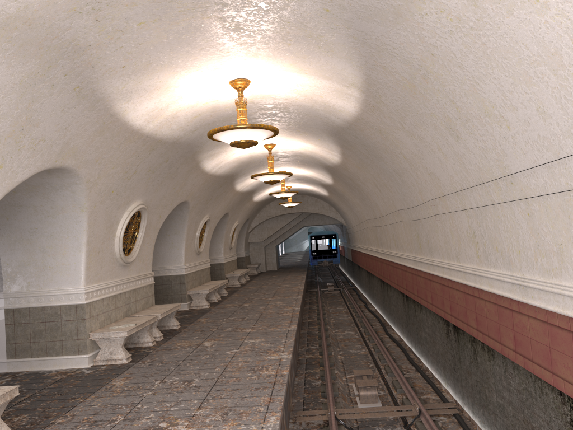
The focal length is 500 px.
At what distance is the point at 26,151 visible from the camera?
5.38 metres

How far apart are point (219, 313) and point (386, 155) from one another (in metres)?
6.39

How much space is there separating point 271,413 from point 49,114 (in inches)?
154

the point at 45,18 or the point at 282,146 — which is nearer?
the point at 45,18

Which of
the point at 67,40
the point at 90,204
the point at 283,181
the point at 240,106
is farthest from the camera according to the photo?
the point at 283,181

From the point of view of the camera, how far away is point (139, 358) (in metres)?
8.01

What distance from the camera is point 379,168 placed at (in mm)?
9574

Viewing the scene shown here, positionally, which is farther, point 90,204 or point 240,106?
point 90,204

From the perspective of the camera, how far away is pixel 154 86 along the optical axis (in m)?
6.31

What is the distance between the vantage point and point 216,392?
585 centimetres

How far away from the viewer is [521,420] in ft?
17.6

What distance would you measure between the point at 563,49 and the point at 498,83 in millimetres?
860

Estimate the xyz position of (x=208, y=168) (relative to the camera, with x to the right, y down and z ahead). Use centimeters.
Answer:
(-185, -110, 1179)

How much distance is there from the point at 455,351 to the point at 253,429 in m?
4.35

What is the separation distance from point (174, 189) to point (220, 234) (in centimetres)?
876

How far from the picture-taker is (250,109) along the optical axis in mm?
8538

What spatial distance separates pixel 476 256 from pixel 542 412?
1.90 m

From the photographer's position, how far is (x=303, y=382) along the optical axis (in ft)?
31.2

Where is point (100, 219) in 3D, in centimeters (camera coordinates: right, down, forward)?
(-299, 8, 797)

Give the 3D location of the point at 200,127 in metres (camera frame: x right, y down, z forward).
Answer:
(-1.51, -1.54, 8.74)

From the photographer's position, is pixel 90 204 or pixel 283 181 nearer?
pixel 90 204

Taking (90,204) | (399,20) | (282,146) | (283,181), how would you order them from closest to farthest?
(399,20) < (90,204) < (282,146) < (283,181)

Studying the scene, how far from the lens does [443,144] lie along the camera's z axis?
5680 mm
